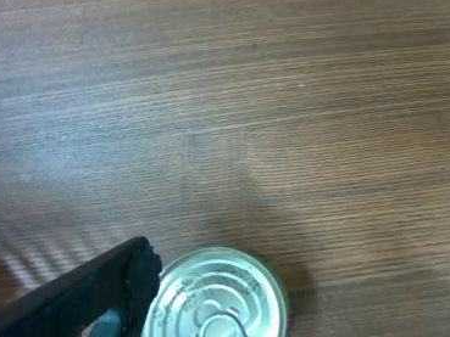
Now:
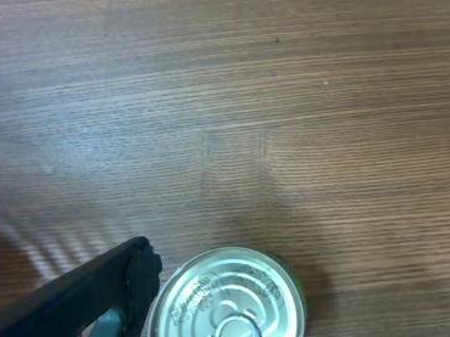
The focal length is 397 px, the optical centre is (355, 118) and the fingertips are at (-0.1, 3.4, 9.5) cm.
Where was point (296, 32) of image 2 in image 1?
[273, 36]
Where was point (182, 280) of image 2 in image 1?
[165, 282]
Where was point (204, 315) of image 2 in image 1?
[188, 315]
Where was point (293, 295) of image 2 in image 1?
[275, 291]
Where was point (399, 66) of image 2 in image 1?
[374, 67]
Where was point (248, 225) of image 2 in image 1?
[229, 226]
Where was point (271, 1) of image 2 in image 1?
[247, 6]
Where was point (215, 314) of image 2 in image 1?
[199, 313]
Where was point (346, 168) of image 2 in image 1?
[325, 167]
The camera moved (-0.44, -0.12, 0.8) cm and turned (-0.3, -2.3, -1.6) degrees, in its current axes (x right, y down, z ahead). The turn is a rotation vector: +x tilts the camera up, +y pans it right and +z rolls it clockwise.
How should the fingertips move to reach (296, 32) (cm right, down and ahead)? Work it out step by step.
Same point in image 1: (273, 36)
Lens distortion: small
Corrected for the turn = (273, 36) rotated by (0.3, 2.3, 1.6) degrees = (292, 32)
Shift in x = 292 − 296 = -4 px, too small to triangulate
Depth by eye ≈ 28.0 cm
Right of the camera = (x − centre x) × depth / focal length = (296 − 355) × 28.0 / 397 = -4.2 cm
Down from the camera = (y − centre y) × depth / focal length = (32 − 118) × 28.0 / 397 = -6.1 cm
Offset = (right, down, depth) − fingertips = (-4.2, -6.1, 28.0) − (-0.1, 3.4, 9.5) = (-4.1, -9.5, 18.5) cm
Is that point where the fingertips would close? no
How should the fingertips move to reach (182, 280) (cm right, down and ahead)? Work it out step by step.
Same point in image 1: (165, 282)
Lens distortion: small
Corrected for the turn = (165, 282) rotated by (0.3, 2.3, 1.6) degrees = (180, 272)
Shift in y = 272 − 280 = -8 px, too small to triangulate
Depth by eye ≈ 20.1 cm
Right of the camera ≈ -8.9 cm
Down from the camera ≈ 8.3 cm
Offset = (right, down, depth) − fingertips = (-8.9, 8.3, 20.1) − (-0.1, 3.4, 9.5) = (-8.8, 4.9, 10.6) cm
Is that point where the fingertips would close? no
